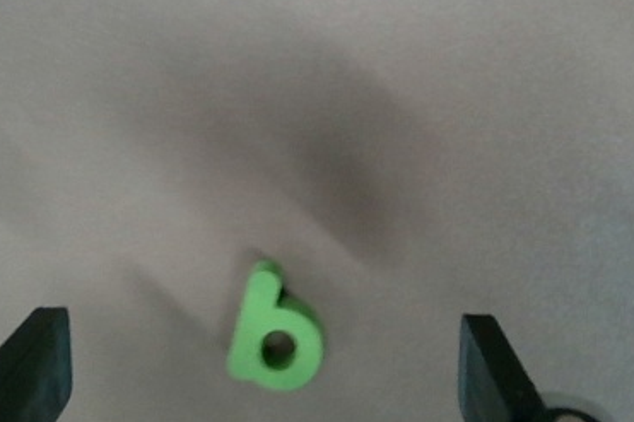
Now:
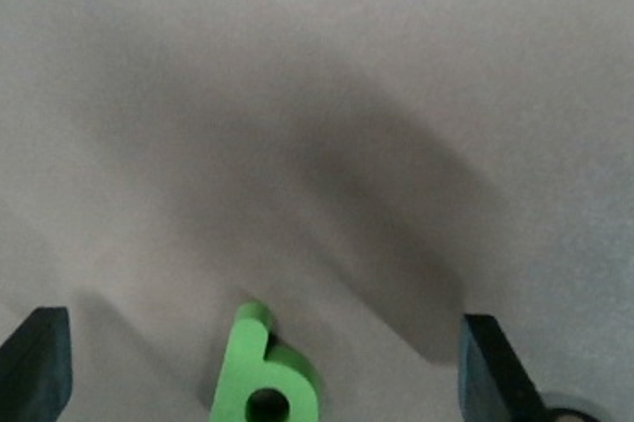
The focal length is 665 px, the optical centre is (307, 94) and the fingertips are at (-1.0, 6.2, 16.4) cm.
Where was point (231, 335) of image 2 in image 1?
[247, 287]
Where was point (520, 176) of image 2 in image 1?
[489, 152]
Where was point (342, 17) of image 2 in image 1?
[343, 21]
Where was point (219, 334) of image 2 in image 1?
[236, 285]
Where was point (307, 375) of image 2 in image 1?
[313, 319]
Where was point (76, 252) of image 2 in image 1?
[103, 213]
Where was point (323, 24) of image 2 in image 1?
[327, 26]
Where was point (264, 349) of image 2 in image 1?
[275, 297]
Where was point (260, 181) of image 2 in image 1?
[273, 159]
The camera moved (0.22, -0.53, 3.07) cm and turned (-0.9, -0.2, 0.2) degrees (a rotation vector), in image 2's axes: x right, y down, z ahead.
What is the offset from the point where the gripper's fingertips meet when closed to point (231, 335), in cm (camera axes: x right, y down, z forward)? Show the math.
Match in image 1: (247, 287)
Lens distortion: small
With the camera's turn undone = (247, 287) rotated by (0.9, 0.2, -0.2) degrees = (250, 276)
Parallax in y = 276 - 335 = -59 px
Pixels from centre = 276 - 94 = 182 px
Depth = (focal length * move down - pixels from centre * move ahead) / parallax = (665 * (-0.53) - 182 * 3.07) / (-59) = (-352.45 - 558.74) / (-59) = -911.19 / (-59) = 15.4 cm
Right of the camera = (x - centre x) * depth / focal length = (231 - 307) * 15.4 / 665 = -1.8 cm
Down from the camera = (y - centre y) * depth / focal length = (335 - 94) * 15.4 / 665 = 5.6 cm
From the fingertips = (right, down, depth) - fingertips = (-1.8, 5.6, 15.4) - (-1.0, 6.2, 16.4) = (-0.8, -0.6, -1.0) cm
Between the fingers? yes
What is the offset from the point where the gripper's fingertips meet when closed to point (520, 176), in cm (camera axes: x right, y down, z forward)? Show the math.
Match in image 1: (489, 152)
Lens distortion: small
With the camera's turn undone = (489, 152) rotated by (0.9, 0.2, -0.2) degrees = (491, 141)
Parallax in y = 141 - 176 = -35 px
Pixels from centre = 141 - 94 = 47 px
Depth = (focal length * move down - pixels from centre * move ahead) / parallax = (665 * (-0.53) - 47 * 3.07) / (-35) = (-352.45 - 144.29) / (-35) = -496.74 / (-35) = 14.2 cm
Right of the camera = (x - centre x) * depth / focal length = (520 - 307) * 14.2 / 665 = 4.5 cm
Down from the camera = (y - centre y) * depth / focal length = (176 - 94) * 14.2 / 665 = 1.8 cm
From the fingertips = (right, down, depth) - fingertips = (4.5, 1.8, 14.2) - (-1.0, 6.2, 16.4) = (5.5, -4.4, -2.2) cm
Between the fingers? no
